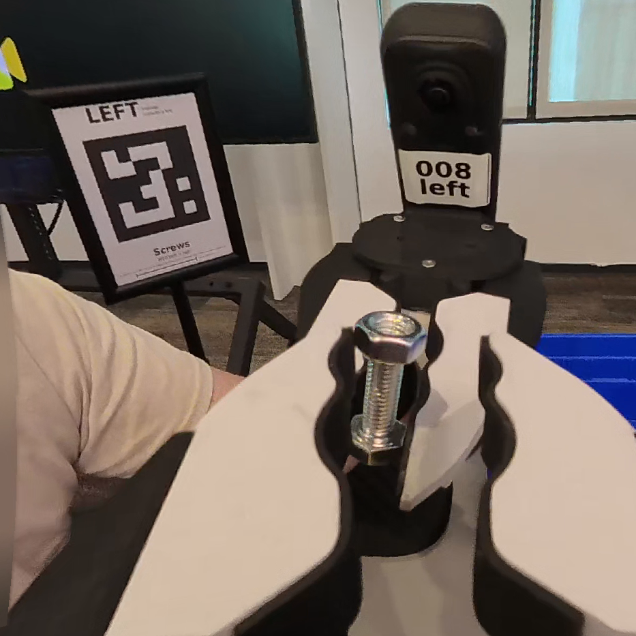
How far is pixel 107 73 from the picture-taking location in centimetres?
156.3

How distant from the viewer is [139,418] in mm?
443

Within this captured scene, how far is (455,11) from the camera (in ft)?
0.644

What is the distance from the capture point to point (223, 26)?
141.1cm

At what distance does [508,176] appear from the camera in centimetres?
265.3

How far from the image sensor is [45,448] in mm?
410

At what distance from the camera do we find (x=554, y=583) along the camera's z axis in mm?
62

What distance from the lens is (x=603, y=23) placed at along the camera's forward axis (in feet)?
7.687

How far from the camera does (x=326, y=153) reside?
259.0 cm
